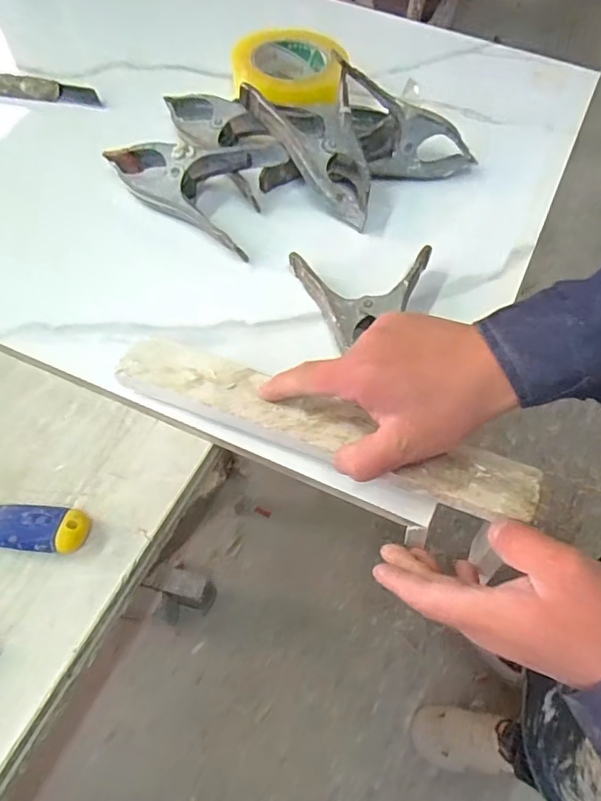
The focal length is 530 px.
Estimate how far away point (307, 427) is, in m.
0.361
